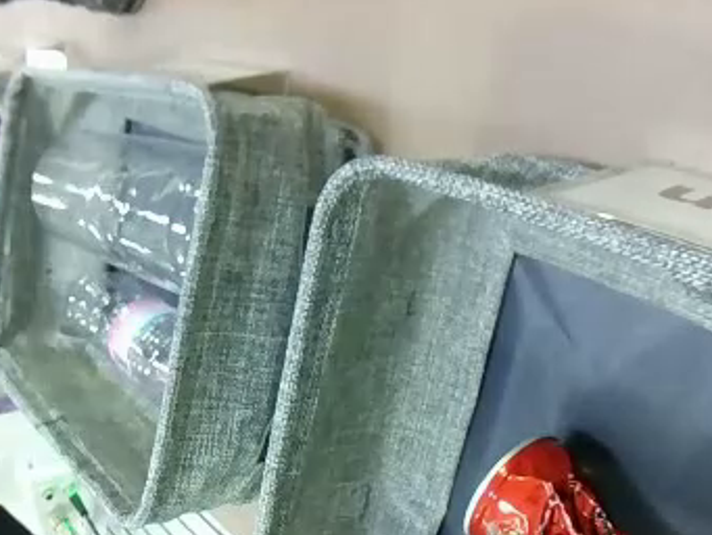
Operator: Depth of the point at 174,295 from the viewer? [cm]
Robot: about 49.7 cm
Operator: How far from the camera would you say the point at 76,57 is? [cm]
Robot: about 61.5 cm
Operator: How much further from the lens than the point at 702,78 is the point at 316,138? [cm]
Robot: about 9.4 cm
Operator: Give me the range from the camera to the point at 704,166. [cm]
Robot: about 26.4 cm
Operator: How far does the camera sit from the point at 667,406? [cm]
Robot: about 26.7 cm
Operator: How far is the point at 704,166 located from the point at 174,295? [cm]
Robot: about 34.9 cm
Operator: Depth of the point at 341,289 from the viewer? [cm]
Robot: about 29.5 cm
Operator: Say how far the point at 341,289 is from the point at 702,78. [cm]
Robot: about 16.3 cm
